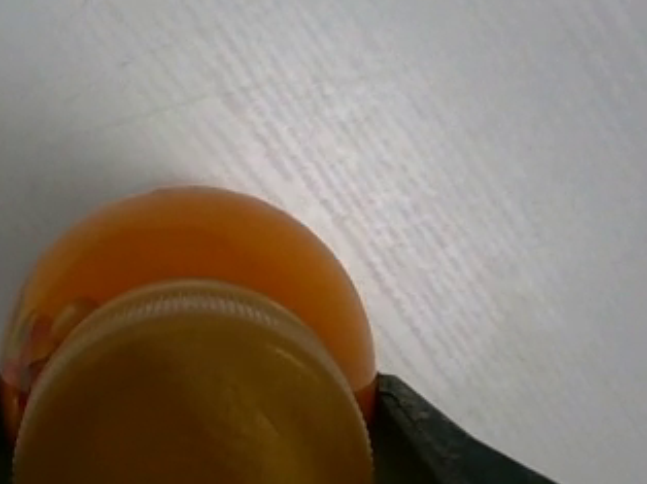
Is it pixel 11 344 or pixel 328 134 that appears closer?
pixel 11 344

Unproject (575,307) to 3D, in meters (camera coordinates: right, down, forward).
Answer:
(0.068, 0.018, 0.231)

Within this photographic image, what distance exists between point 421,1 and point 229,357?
14.2cm

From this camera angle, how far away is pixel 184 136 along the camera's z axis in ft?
0.681

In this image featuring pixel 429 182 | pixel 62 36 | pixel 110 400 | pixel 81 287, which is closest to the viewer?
pixel 110 400

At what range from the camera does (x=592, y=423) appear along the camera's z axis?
23.5 centimetres

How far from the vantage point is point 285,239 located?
141 millimetres

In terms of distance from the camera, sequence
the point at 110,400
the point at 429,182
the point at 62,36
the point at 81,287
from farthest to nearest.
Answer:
the point at 429,182, the point at 62,36, the point at 81,287, the point at 110,400

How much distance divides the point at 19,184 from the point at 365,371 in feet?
0.365

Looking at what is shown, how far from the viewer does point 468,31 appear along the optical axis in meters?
0.219

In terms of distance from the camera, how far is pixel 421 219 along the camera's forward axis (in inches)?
8.69

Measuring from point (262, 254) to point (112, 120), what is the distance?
0.088 m

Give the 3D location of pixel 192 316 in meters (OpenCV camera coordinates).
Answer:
(-0.017, 0.010, 0.103)

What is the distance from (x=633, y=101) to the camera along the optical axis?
0.750ft

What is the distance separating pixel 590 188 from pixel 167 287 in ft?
0.495

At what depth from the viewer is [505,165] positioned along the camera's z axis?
22.4cm

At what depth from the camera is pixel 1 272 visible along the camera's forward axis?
201 millimetres

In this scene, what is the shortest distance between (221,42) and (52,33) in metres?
0.042

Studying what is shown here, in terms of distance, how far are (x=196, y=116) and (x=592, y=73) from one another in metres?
0.105

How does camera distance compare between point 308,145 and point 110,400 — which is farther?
point 308,145

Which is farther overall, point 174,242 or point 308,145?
point 308,145

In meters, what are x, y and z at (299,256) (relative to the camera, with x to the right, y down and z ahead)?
(-0.004, 0.003, 0.140)

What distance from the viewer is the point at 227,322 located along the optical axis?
103mm
